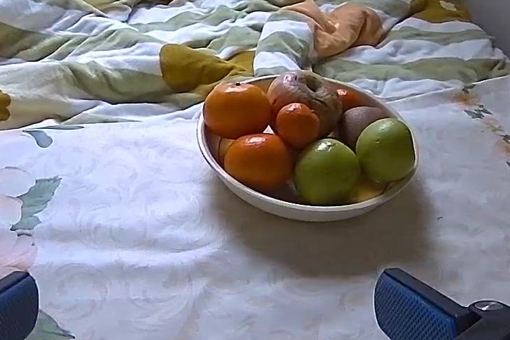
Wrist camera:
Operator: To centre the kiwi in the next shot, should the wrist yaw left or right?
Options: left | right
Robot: right
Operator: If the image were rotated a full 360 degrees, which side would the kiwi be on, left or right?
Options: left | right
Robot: right
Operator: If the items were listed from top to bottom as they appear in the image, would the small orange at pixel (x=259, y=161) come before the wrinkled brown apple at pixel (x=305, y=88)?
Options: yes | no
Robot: no
